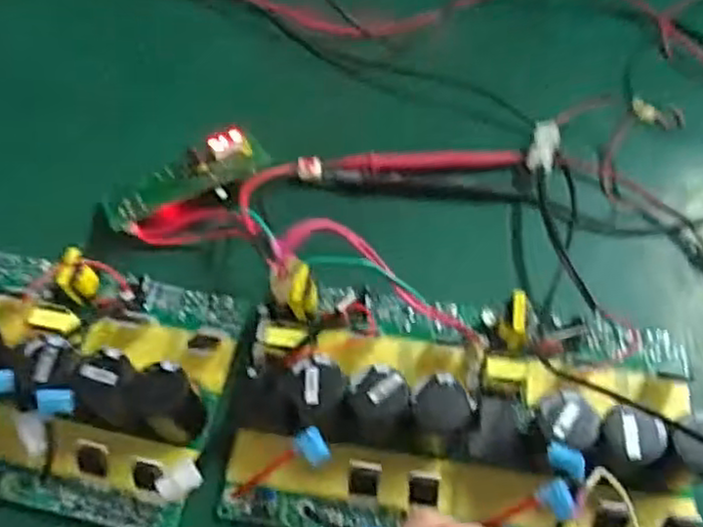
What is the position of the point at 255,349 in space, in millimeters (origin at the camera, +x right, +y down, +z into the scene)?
(-55, 50, 401)

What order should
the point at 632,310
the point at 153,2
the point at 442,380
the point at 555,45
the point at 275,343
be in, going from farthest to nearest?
the point at 153,2
the point at 555,45
the point at 632,310
the point at 275,343
the point at 442,380

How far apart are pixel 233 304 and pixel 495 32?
27.8 cm

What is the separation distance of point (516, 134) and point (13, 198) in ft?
1.204

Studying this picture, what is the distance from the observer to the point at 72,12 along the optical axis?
0.564 meters

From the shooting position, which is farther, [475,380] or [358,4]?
[358,4]

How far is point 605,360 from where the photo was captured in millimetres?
396

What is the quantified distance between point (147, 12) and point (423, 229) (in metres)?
0.297

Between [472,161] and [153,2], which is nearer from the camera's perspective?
[472,161]

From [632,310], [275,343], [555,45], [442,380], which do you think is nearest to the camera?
[442,380]

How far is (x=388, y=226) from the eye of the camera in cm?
45.3

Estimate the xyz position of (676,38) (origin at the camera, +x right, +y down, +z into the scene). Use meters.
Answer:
(0.228, -0.158, 0.492)

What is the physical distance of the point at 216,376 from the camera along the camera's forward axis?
40.3cm

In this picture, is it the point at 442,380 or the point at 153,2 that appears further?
the point at 153,2

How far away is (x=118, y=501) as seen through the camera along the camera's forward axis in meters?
0.369

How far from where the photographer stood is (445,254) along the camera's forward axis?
44.3 centimetres

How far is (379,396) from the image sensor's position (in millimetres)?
340

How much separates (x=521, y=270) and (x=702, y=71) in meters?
0.199

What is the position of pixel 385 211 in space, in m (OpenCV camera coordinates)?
(0.022, -0.034, 0.456)

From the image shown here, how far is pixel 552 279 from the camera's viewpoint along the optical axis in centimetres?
42.1

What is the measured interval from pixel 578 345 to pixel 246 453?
196 mm

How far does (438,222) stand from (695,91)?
0.199m

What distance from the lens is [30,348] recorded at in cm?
35.7
